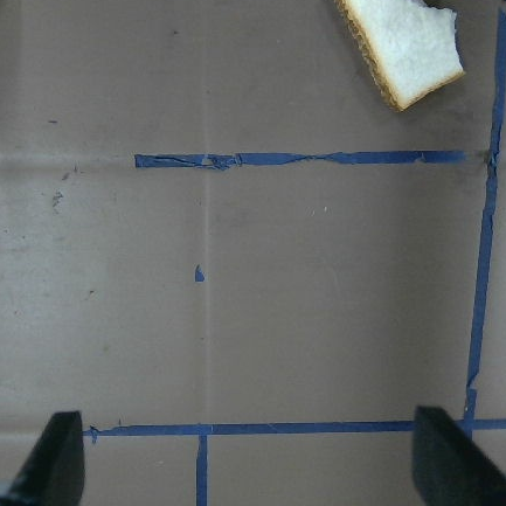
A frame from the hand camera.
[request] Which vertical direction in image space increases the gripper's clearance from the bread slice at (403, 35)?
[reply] Down.
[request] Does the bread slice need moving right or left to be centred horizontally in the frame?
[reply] Left.
